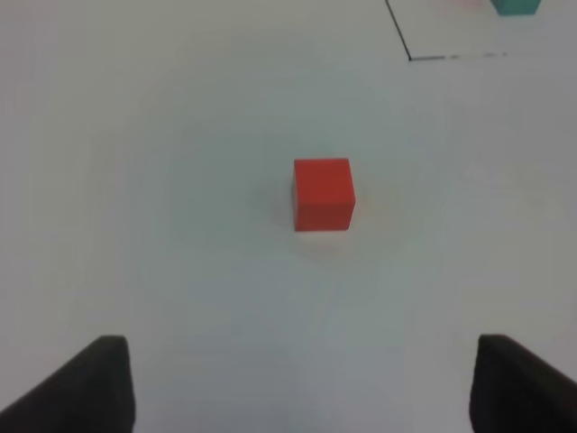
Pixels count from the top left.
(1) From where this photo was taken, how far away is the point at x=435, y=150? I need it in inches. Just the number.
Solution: 17.5
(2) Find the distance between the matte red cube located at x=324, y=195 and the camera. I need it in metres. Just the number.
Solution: 0.370
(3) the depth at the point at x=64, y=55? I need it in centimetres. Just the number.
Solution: 49.6
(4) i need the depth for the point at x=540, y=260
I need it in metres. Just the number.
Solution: 0.392
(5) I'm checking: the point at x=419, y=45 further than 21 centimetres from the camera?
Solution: yes
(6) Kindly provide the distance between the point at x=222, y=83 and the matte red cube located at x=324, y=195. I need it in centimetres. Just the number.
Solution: 17.2
